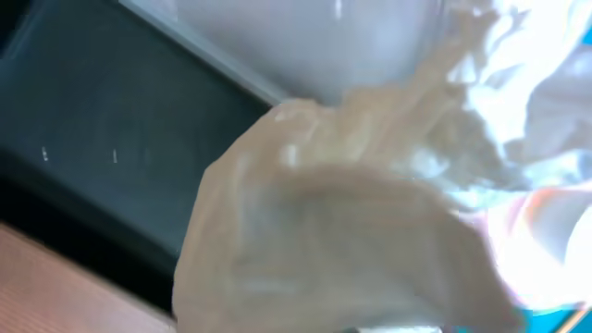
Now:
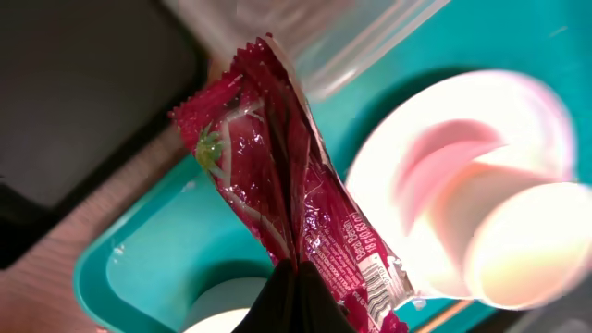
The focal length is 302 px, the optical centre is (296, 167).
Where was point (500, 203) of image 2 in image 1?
[577, 219]
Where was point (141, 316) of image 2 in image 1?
out of view
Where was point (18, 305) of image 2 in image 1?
out of view
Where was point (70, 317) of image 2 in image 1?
out of view
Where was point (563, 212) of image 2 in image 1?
out of view
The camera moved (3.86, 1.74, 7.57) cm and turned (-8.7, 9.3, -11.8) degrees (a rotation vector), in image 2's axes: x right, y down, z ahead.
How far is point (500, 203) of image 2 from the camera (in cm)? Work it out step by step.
In image 1: (577, 219)
Lens distortion: small
Without the rotation = (577, 219) rotated by (8.7, -9.3, 11.8) degrees = (483, 213)
Disparity in x = 483 - 500 = -17 px
Pixels from centre = 483 - 296 = 187 px
Depth = (focal length · move right - pixels from centre · move ahead) / disparity = (302 · 3.86 - 187 · 7.57) / (-17) = (1165.72 - 1415.59) / (-17) = -249.87 / (-17) = 14.7 cm
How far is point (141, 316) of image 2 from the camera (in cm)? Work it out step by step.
In image 1: out of view, so can't triangulate
Depth ≈ 23.7 cm
